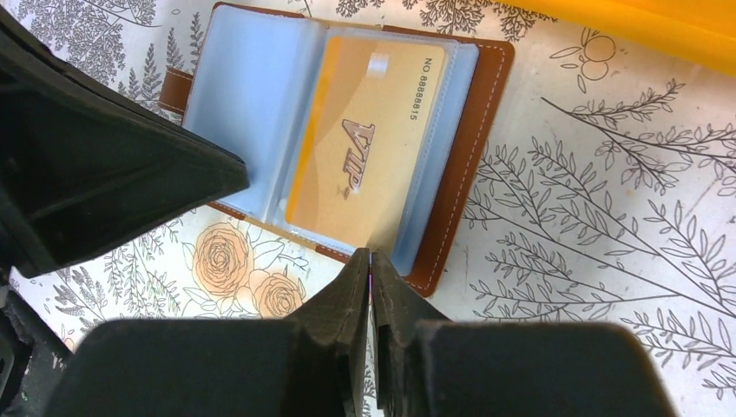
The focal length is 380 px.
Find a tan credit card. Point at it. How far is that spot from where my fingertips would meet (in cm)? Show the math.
Where the fingertips would meet: pixel (369, 259), depth ≈ 14.9 cm
Tan credit card: pixel (379, 78), depth ≈ 15.5 cm
Ahead = object depth − fingertip depth = 15.5 − 14.9 = 0.6 cm
Right of the fingertips ≈ 0.4 cm
Down from the fingertips ≈ -7.4 cm
Straight-line distance = √(ahead² + right² + down²) = √(0.6² + 0.4² + (-7.4)²) = 7.4 cm
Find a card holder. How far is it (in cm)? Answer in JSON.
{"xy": [220, 117], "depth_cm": 18.2}
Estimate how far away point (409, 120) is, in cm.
15.0
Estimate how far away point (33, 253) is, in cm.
12.2
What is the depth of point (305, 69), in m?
0.168
